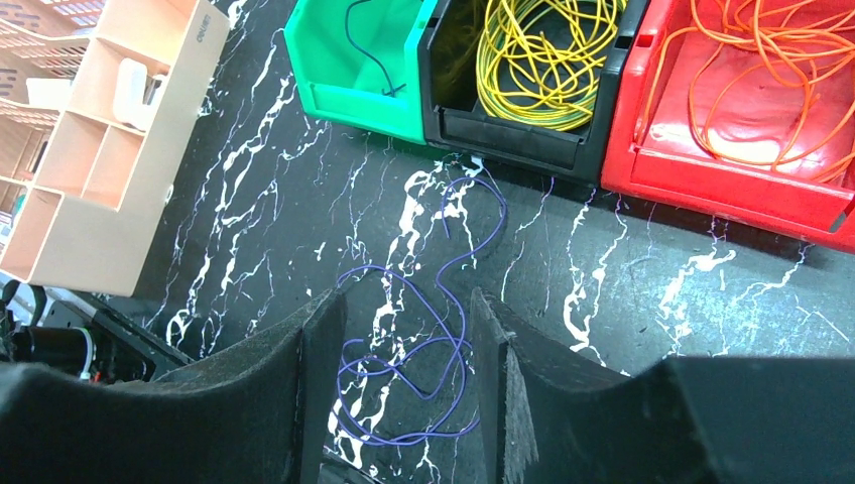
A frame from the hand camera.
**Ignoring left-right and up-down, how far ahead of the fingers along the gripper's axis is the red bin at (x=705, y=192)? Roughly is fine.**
8 centimeters

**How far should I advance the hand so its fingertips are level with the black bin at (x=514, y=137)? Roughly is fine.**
14 centimeters

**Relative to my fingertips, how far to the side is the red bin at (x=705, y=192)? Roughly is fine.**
right 15 centimeters

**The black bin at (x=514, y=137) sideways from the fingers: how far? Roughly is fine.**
right 6 centimeters

